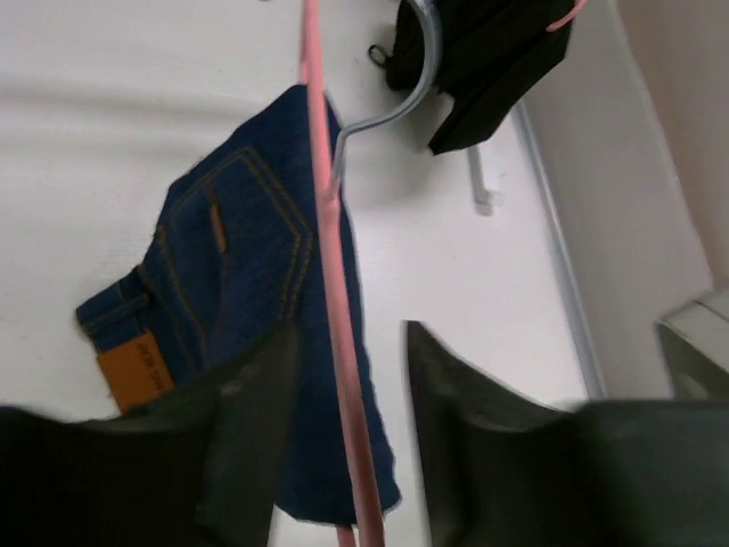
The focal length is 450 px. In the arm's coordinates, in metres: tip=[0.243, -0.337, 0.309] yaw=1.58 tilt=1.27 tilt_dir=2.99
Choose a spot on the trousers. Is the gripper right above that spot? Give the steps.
Trousers: at (242, 274)
Going straight down, the gripper lands at: (328, 338)
Error right in the picture ≈ -0.027 m
Error up in the picture ≈ 0.033 m
Picture right, in the arm's axes = (cos(yaw), sin(yaw)) = (cos(1.58), sin(1.58)) = (-0.009, 1.000)
Picture up, in the arm's axes = (-sin(yaw), cos(yaw)) = (-1.000, -0.009)
Move = error right × picture right + error up × picture up = -0.027 × (-0.009, 1.000) + 0.033 × (-1.000, -0.009) = (-0.033, -0.027) m
Target = tip + move = (0.243, -0.337) + (-0.033, -0.027) = (0.210, -0.364) m
Length of the move = √((-0.033)² + (-0.027)²) = 0.043 m
Lined up (within 0.02 m)? 0.043 ≥ 0.02, so no
